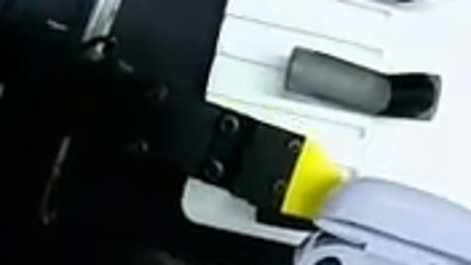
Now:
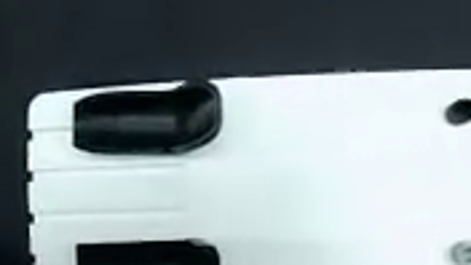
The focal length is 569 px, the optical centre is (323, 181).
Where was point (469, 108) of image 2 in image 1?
out of view
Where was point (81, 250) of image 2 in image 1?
[297, 51]
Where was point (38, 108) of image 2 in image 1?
out of view
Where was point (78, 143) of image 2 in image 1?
out of view
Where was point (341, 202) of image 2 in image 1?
out of view
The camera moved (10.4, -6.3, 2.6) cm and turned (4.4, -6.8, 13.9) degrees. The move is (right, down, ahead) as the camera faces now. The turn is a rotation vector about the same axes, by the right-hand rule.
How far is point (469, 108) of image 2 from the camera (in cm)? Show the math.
In image 1: out of view, so can't triangulate
Depth: about 23.3 cm
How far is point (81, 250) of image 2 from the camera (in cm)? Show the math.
In image 1: (297, 51)
Lens distortion: too large to triangulate
Depth: about 21.4 cm
